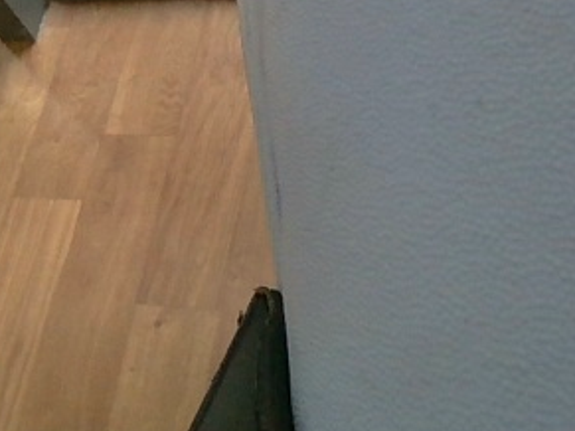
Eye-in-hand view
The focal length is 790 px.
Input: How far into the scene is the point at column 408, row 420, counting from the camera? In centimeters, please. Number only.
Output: 7.5
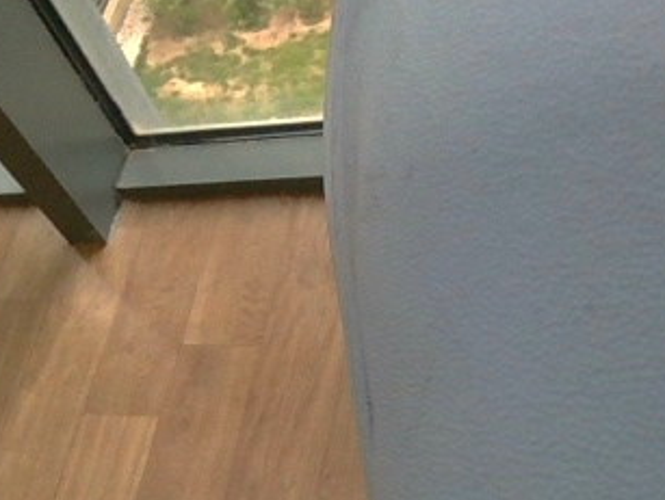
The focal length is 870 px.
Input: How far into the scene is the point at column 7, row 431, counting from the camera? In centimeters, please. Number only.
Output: 103.8
